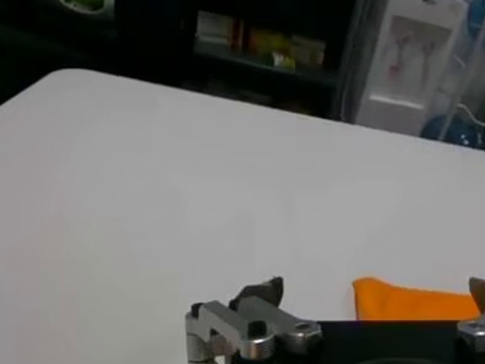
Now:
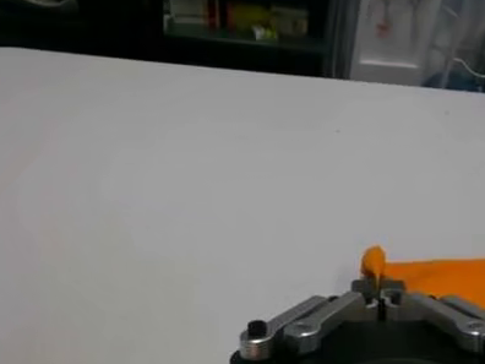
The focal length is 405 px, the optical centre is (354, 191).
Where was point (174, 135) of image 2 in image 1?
[222, 164]
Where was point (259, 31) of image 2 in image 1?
[278, 57]
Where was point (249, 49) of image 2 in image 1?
[266, 73]
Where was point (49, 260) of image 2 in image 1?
[131, 260]
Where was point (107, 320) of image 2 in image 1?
[178, 312]
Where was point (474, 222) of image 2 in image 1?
[465, 265]
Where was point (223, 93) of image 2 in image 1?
[261, 130]
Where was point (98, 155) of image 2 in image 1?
[162, 175]
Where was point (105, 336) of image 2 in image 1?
[178, 324]
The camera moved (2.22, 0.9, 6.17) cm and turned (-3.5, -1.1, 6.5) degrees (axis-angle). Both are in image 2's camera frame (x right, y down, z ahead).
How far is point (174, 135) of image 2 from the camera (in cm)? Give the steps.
Match in image 1: (222, 164)
Lens distortion: small
Without the rotation = (222, 164) rotated by (3.5, 1.1, -6.5) degrees = (226, 154)
Shift in x = 226 - 174 = 52 px
Pixels from centre = 226 - 354 = -128 px
Depth = (focal length * move right - pixels from centre * move ahead) / shift = (405 * 2.22 - (-128) * 6.17) / 52 = (899.1 - (-789.76)) / 52 = 1688.86 / 52 = 32.5 cm
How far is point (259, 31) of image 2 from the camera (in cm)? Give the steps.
Match in image 1: (278, 57)
Lens distortion: small
Without the rotation = (278, 57) rotated by (3.5, 1.1, -6.5) degrees = (268, 39)
Shift in x = 268 - 259 = 9 px, too small to triangulate
Depth by eye ≈ 147.0 cm
